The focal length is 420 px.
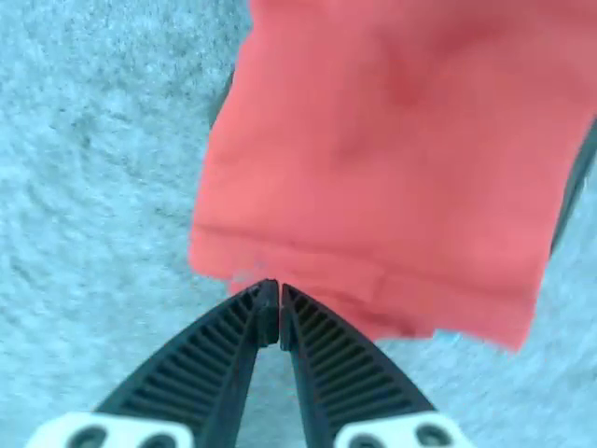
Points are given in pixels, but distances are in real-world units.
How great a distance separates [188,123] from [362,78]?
0.10 metres

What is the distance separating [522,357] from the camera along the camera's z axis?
270 mm

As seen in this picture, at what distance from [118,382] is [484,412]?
0.24 m

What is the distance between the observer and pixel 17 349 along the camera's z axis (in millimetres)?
258

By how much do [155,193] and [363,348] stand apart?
17.5 centimetres

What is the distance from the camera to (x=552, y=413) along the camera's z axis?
28.1cm

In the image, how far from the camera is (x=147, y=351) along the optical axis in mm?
261

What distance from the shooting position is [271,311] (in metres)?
0.12

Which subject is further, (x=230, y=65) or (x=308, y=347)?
(x=230, y=65)

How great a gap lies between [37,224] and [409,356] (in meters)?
0.23

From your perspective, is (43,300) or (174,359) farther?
(43,300)

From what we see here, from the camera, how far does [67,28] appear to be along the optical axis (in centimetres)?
21.5

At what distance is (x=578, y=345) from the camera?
0.883 ft

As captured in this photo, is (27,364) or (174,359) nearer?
(174,359)

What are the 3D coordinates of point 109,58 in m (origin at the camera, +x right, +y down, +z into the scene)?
(-0.103, -0.086, 0.219)

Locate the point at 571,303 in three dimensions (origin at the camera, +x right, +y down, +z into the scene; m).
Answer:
(0.164, 0.049, 0.262)

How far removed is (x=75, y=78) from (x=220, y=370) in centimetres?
19.6

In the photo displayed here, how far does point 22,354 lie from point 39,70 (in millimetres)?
169

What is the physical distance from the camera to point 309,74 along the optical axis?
0.20 metres

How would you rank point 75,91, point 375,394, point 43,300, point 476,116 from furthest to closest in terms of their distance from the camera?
point 43,300
point 75,91
point 476,116
point 375,394

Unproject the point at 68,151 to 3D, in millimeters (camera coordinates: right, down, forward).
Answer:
(-130, -40, 230)

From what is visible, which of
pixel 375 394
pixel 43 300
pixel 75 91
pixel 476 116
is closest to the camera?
pixel 375 394

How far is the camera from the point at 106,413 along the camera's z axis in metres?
0.08
